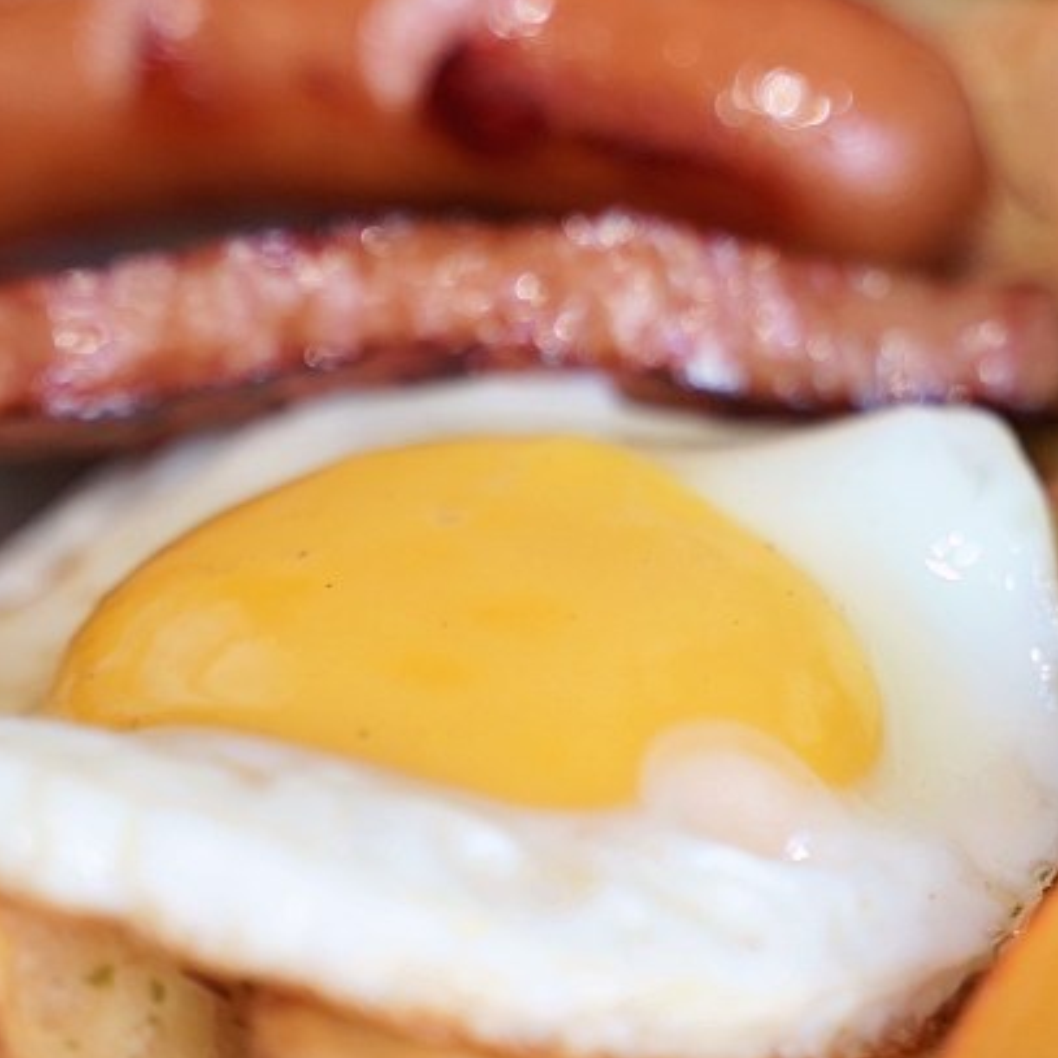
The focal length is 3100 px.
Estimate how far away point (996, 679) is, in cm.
19.8
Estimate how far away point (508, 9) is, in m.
0.25
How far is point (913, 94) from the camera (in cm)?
24.1
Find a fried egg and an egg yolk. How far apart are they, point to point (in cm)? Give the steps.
Fried egg: at (484, 718), depth: about 17.9 cm
Egg yolk: at (482, 619), depth: about 18.4 cm
Difference in the image plane: about 0.6 cm
Depth difference = 18.4 - 17.9 = 0.5 cm
Total distance = sqrt(difference in the image plane^2 + depth difference^2) = sqrt(0.6^2 + 0.5^2) = 0.8 cm
